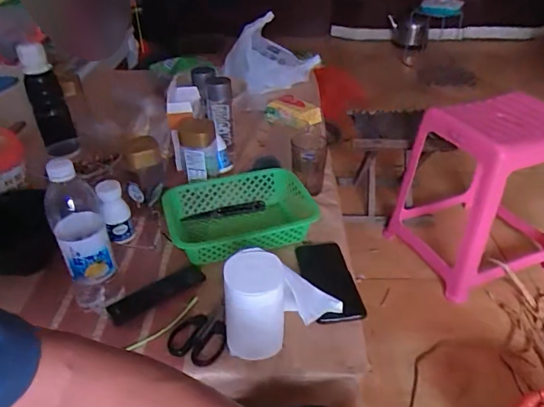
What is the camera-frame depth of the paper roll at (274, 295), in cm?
59.4
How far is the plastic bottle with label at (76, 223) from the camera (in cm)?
60.3
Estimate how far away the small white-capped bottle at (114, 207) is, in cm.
76.8
